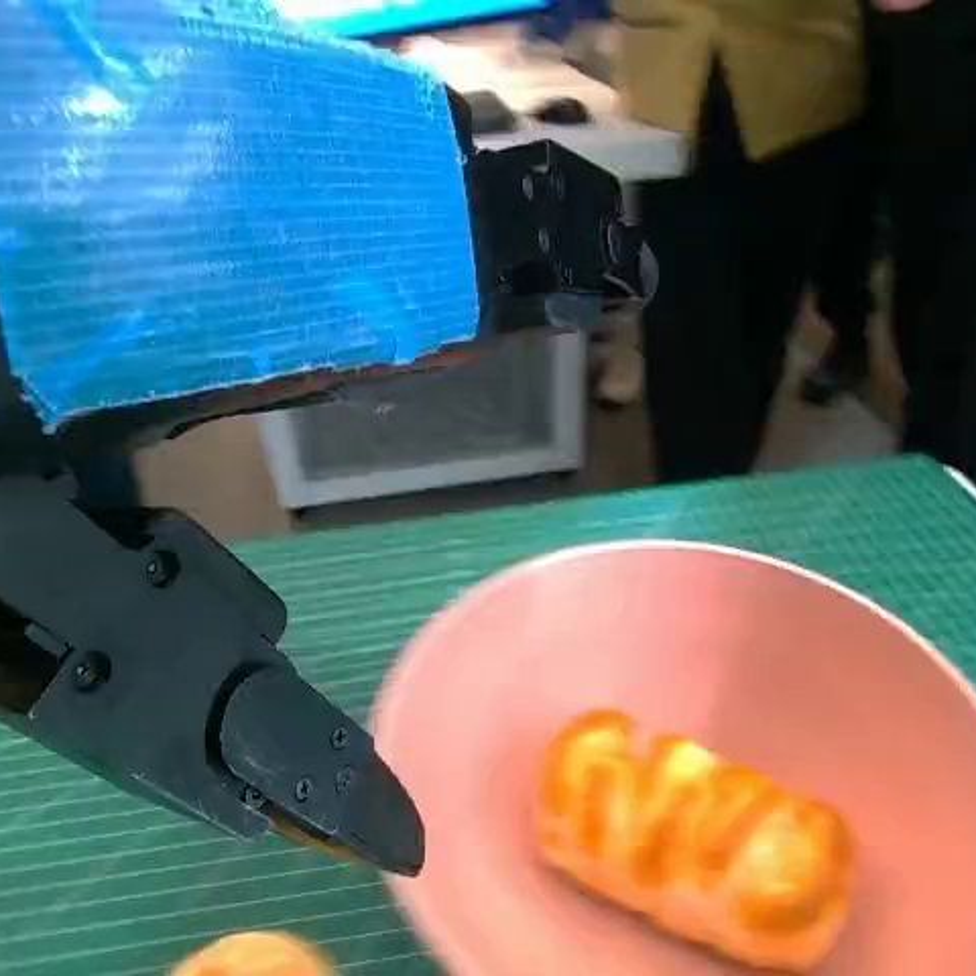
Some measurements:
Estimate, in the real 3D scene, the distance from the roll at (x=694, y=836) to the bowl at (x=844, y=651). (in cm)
9.1 cm
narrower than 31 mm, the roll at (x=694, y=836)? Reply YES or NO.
NO
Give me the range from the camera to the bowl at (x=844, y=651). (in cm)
29.7 cm
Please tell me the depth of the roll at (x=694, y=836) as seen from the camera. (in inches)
10.4 in
